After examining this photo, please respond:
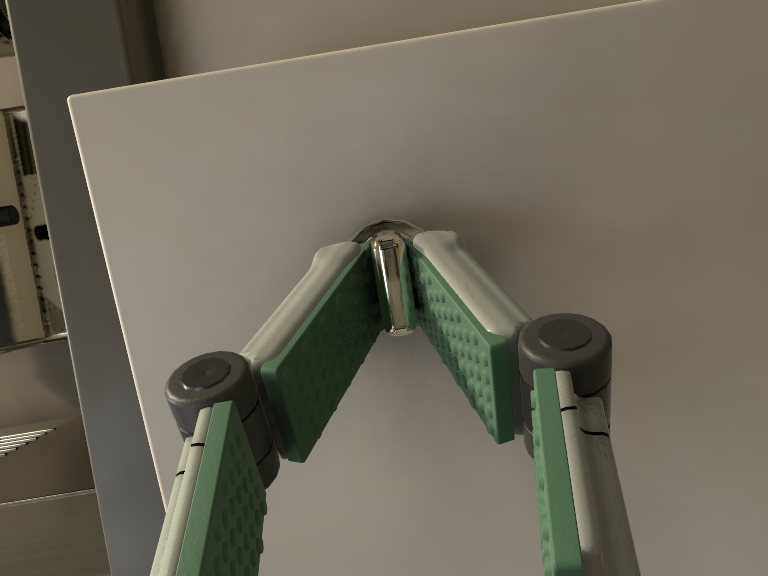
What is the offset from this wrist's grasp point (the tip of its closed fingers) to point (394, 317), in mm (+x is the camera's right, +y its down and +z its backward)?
(0, 4, 7)

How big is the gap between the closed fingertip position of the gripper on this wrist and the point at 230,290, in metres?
0.048

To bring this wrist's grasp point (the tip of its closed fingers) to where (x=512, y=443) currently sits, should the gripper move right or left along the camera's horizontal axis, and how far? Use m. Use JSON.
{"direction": "right", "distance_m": 0.034}

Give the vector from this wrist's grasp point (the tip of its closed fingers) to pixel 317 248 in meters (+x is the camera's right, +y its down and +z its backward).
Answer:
(-0.020, -0.013, -0.017)

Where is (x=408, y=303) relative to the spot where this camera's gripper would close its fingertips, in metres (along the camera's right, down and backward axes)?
(0.003, 0.001, 0.007)

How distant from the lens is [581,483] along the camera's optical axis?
3.45 inches

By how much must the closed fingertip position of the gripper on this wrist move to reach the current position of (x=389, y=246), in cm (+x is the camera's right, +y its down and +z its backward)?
(-0.1, -1.2, 0.9)

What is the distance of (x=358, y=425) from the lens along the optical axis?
0.605ft

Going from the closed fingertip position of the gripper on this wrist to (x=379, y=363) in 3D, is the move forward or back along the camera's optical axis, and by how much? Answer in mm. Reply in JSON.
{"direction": "forward", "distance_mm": 23}

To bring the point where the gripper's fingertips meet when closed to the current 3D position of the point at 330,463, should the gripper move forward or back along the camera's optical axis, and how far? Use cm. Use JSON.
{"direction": "forward", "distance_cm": 2.8}

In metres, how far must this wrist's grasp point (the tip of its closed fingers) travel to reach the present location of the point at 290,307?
0.030

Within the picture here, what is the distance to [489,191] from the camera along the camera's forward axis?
0.570 feet

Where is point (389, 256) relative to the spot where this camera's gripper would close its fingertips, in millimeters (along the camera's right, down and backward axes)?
(-1, -10, 9)

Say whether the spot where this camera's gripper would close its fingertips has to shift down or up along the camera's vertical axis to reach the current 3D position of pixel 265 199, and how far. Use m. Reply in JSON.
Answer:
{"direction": "up", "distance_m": 0.026}

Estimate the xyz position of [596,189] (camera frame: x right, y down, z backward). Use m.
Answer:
(0.056, -0.026, -0.174)

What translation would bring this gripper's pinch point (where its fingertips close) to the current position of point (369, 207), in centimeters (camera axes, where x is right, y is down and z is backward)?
(-0.6, -2.4, -1.6)

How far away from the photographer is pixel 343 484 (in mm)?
188

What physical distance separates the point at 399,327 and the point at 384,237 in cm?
2.1
